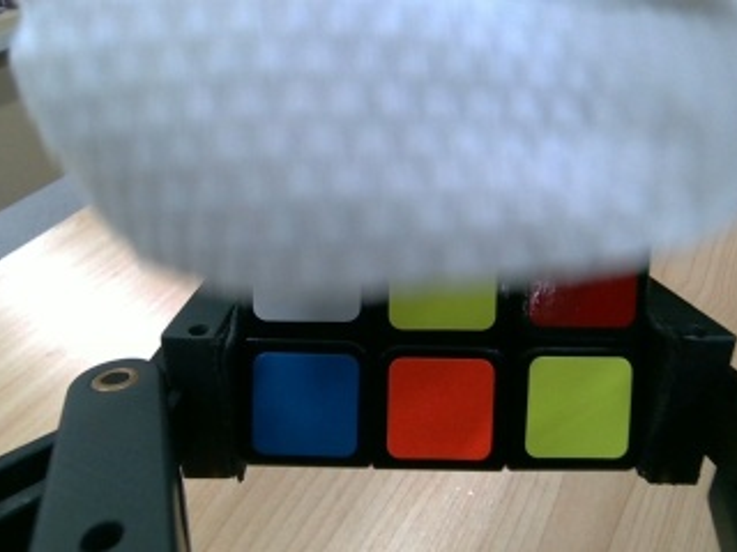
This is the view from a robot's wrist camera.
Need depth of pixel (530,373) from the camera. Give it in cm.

7.7

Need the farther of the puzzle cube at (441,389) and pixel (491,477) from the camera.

pixel (491,477)

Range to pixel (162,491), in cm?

5.2

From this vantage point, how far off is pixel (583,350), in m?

0.077

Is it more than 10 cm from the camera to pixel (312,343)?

No.

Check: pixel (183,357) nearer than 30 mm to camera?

No.

